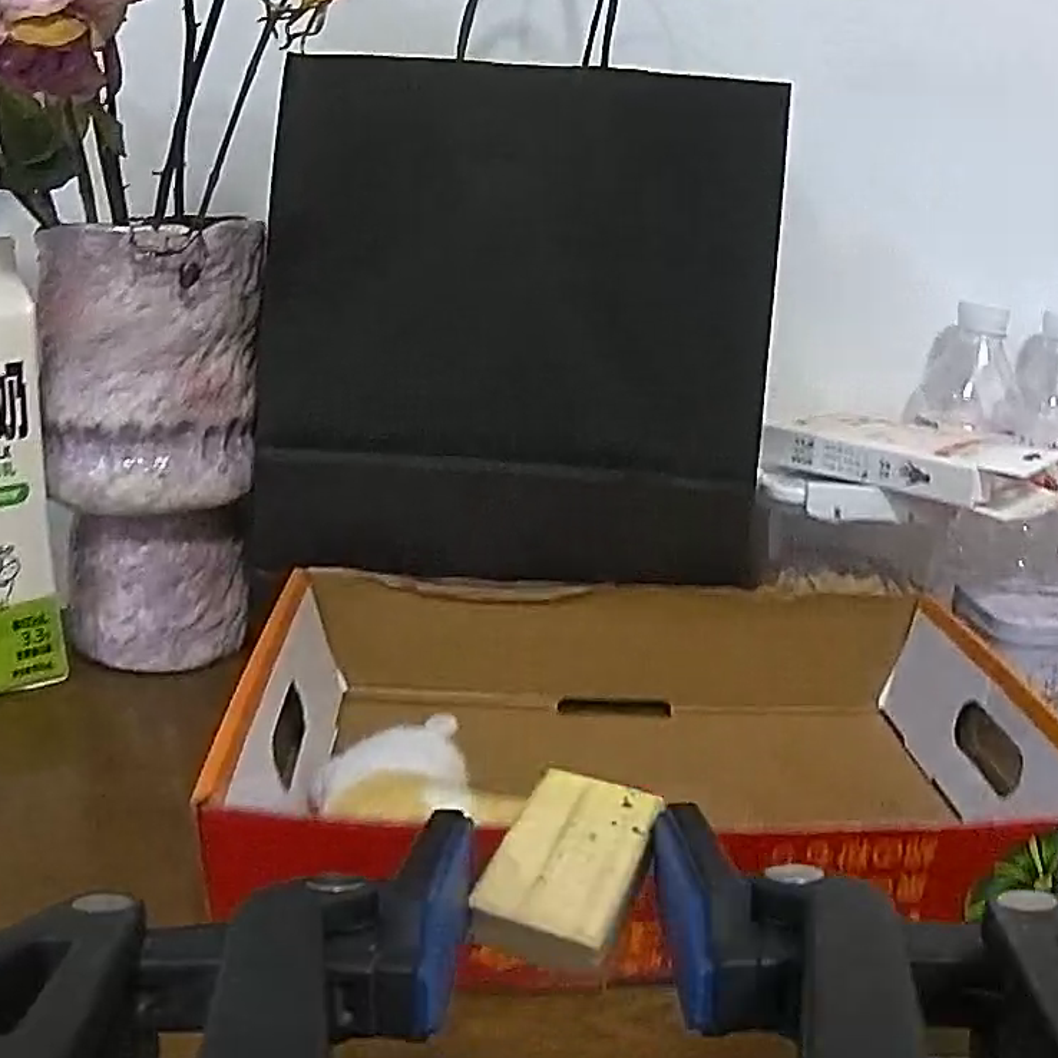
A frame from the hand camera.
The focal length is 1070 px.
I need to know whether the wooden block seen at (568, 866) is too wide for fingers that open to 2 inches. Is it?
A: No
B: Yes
A

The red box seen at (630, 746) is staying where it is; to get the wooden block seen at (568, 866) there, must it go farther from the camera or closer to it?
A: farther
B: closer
A

